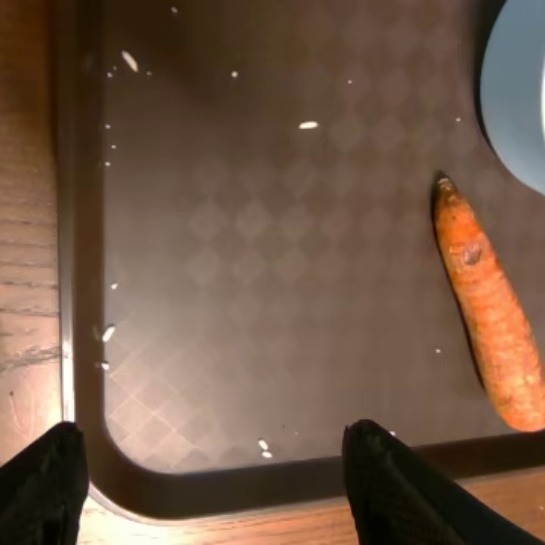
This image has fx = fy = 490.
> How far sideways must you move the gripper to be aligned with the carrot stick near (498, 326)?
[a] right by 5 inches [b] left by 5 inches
[a]
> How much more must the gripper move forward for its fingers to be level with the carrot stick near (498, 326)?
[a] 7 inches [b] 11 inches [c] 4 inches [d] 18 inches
[c]
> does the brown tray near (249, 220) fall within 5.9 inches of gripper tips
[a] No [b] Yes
[b]
